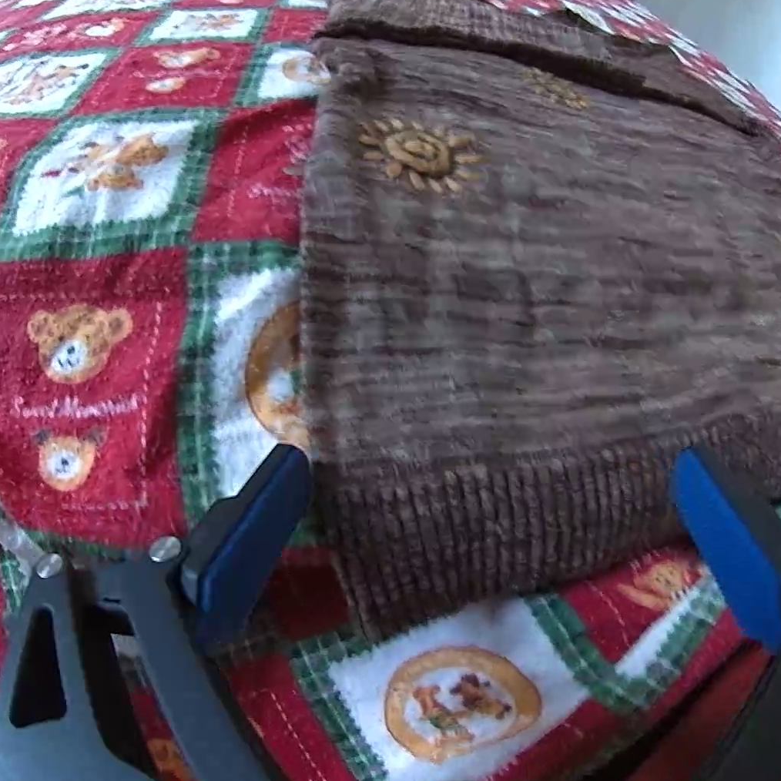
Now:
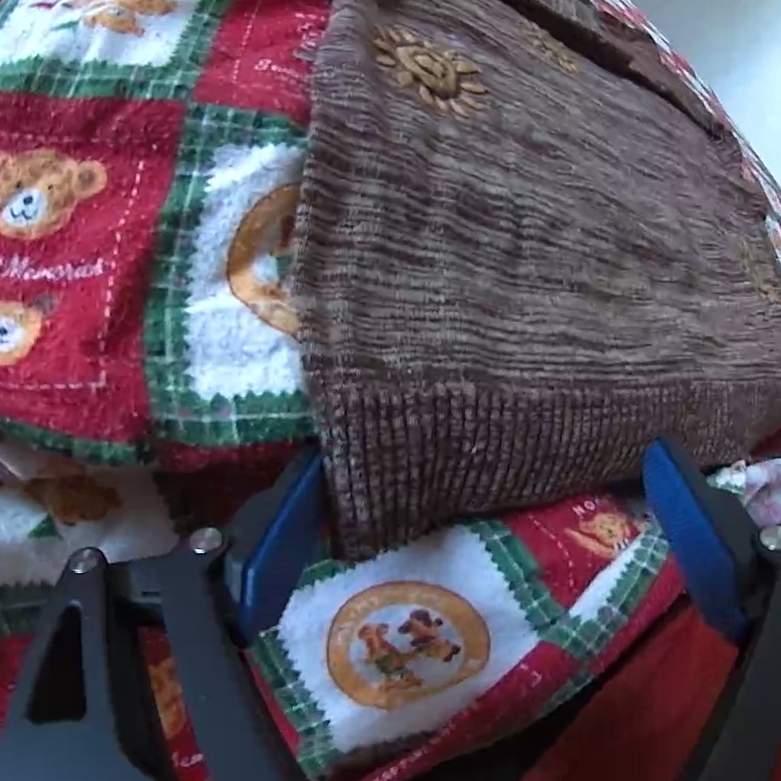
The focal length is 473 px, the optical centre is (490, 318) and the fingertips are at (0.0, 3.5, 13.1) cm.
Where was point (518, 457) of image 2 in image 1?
[553, 530]
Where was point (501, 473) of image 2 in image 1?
[538, 548]
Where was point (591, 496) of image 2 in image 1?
[650, 551]
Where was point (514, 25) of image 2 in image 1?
[513, 77]
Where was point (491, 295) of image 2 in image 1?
[505, 371]
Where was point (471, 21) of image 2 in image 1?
[463, 87]
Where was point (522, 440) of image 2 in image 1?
[553, 513]
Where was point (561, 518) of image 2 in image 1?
[614, 576]
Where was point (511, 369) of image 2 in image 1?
[530, 444]
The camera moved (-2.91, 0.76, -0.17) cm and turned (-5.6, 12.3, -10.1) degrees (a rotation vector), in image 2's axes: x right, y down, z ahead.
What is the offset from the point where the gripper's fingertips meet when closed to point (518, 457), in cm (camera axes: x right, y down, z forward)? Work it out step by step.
In image 1: (553, 530)
Lens distortion: large, but it mostly cancels out here
Corrected for the turn = (553, 530) rotated by (5.6, -12.3, 10.1) degrees = (418, 476)
Parallax in x = 418 - 518 = -100 px
Pixels from centre = 418 - 490 = -72 px
Depth = (focal length · move right - pixels from centre · move ahead) / parallax = (473 · (-2.91) - (-72) · (-0.17)) / (-100) = (-1376.43 - 12.24) / (-100) = -1388.67 / (-100) = 13.9 cm
Right of the camera = (x - centre x) · depth / focal length = (518 - 490) · 13.9 / 473 = 0.8 cm
Down from the camera = (y - centre y) · depth / focal length = (457 - 318) · 13.9 / 473 = 4.1 cm
From the fingertips = (right, down, depth) - fingertips = (0.8, 4.1, 13.9) - (0.0, 3.5, 13.1) = (0.8, 0.6, 0.8) cm
Between the fingers? maybe
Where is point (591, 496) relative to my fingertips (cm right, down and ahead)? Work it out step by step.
In image 1: (650, 551)
Lens distortion: large, but it mostly cancels out here
Corrected for the turn = (650, 551) rotated by (5.6, -12.3, 10.1) degrees = (504, 502)
Parallax in x = 504 - 591 = -87 px
Pixels from centre = 504 - 490 = 14 px
Depth = (focal length · move right - pixels from centre · move ahead) / parallax = (473 · (-2.91) - 14 · (-0.17)) / (-87) = (-1376.43 - (-2.38)) / (-87) = -1374.05 / (-87) = 15.8 cm
Right of the camera ≈ 3.7 cm
Down from the camera ≈ 6.4 cm
From the fingertips = (right, down, depth) - fingertips = (3.7, 6.4, 15.8) - (0.0, 3.5, 13.1) = (3.7, 2.9, 2.7) cm
Between the fingers? no
